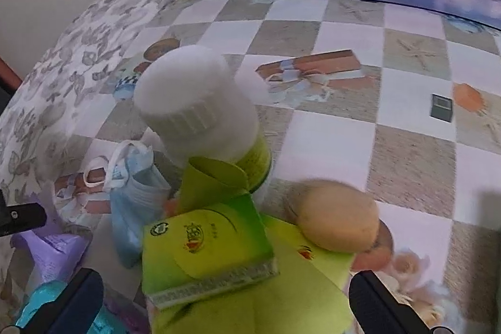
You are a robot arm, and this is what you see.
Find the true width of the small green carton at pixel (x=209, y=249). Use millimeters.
My estimate is 61 mm.
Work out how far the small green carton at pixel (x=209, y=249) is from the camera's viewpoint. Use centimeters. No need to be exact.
The depth is 13 cm.
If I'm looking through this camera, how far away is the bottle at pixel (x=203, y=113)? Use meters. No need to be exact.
It's roughly 0.13 m from the lens.
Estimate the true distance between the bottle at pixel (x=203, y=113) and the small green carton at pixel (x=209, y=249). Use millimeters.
roughly 61 mm
